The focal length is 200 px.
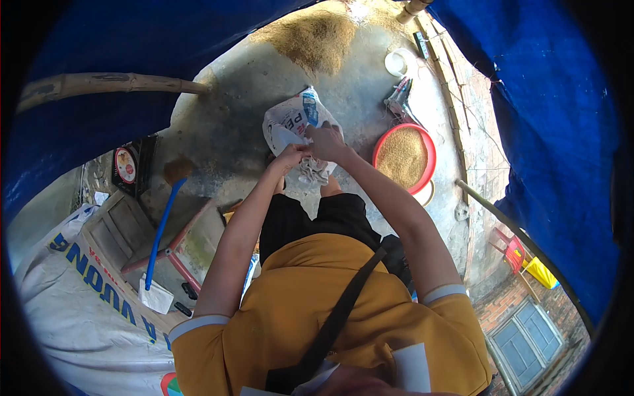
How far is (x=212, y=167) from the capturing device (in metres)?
1.14

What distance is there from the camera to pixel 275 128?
0.66 meters

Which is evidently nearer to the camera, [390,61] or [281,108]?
[281,108]

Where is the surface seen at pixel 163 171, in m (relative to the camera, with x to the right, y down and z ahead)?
(-1.047, -0.178, 1.103)

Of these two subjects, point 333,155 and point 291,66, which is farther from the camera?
point 291,66

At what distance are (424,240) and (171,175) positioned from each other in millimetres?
1351

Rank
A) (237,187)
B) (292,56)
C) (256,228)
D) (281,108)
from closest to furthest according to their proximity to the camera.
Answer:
1. (256,228)
2. (281,108)
3. (292,56)
4. (237,187)

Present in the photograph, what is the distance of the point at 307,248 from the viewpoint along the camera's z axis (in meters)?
0.36

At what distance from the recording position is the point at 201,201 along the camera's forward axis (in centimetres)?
121.1

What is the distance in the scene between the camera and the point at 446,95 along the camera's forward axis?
1078 mm

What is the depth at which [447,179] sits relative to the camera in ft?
4.44

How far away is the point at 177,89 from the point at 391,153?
1.18 meters

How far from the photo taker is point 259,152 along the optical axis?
3.791 feet

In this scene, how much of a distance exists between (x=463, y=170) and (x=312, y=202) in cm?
121.6

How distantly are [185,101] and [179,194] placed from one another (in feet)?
2.02

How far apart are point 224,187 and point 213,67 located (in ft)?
2.49

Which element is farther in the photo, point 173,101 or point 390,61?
point 390,61

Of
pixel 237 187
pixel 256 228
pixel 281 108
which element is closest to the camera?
pixel 256 228

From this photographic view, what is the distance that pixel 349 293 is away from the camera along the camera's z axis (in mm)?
245

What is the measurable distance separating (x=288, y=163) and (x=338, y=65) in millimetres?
841

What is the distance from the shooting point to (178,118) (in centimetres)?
99.0

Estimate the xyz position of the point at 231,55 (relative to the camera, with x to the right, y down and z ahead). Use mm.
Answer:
(-475, -798, 868)

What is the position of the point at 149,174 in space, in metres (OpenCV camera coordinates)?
(-1.168, -0.162, 1.077)
